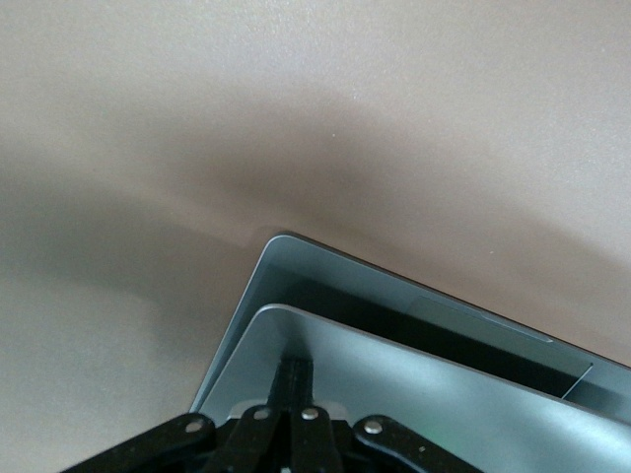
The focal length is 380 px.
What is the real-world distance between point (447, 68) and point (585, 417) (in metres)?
0.187

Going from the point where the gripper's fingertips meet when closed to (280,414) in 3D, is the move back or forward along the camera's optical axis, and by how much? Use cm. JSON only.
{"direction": "back", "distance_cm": 4.6}

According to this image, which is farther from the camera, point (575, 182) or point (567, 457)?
point (567, 457)

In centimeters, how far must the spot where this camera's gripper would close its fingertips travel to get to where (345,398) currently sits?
3.8

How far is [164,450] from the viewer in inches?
3.86

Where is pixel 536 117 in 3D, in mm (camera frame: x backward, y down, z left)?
(-176, -57, -101)

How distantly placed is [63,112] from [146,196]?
0.046 metres

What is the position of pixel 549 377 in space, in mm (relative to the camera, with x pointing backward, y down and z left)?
(-242, 88, -148)

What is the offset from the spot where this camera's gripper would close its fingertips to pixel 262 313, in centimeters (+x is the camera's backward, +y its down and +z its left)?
(-0.1, -3.1, 1.4)

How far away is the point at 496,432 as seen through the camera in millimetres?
203

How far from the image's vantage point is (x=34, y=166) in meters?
0.164

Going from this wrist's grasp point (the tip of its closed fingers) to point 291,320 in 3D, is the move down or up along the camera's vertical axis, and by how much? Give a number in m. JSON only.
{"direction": "up", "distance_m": 0.028}

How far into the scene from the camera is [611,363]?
0.244m

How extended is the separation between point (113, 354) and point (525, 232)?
23.3cm

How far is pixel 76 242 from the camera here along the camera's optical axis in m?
0.180

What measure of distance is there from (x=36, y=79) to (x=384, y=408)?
212 millimetres

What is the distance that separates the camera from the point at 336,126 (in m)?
0.169

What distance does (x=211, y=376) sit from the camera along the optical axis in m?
0.215

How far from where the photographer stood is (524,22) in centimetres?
15.8

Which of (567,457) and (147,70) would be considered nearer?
(147,70)

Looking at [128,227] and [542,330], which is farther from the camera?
[542,330]

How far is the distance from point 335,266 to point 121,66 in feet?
0.418

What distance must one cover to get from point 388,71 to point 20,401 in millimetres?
264

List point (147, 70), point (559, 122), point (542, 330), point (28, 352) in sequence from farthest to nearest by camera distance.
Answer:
1. point (542, 330)
2. point (28, 352)
3. point (559, 122)
4. point (147, 70)

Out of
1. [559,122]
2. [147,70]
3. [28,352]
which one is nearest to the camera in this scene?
[147,70]

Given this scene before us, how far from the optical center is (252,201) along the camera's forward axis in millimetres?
180

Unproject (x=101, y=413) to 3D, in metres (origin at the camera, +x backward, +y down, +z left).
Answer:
(-0.226, 0.103, 0.130)
